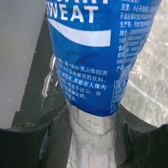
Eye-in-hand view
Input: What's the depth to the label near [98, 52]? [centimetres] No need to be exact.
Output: About 6 cm
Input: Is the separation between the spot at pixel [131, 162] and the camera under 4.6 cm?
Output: No
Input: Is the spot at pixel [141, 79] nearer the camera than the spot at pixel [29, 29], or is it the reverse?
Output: The spot at pixel [141, 79]
